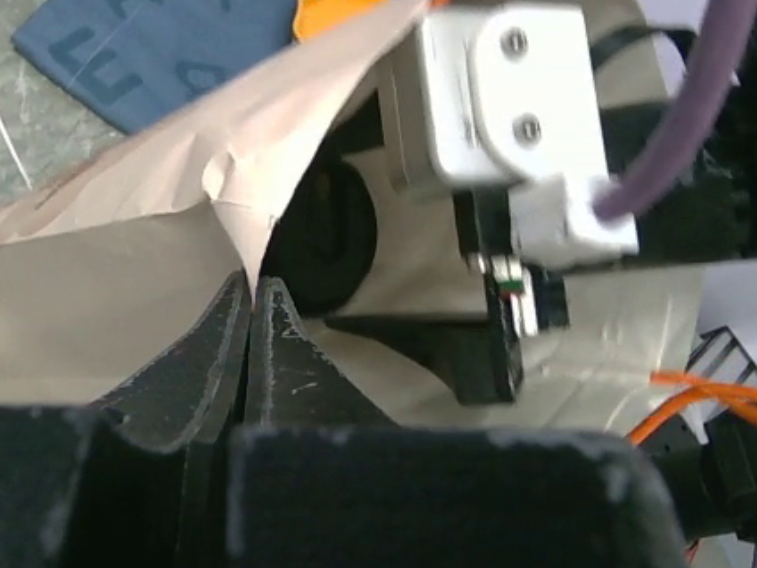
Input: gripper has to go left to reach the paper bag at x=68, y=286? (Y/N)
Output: Y.
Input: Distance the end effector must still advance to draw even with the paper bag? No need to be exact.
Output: 2 cm.
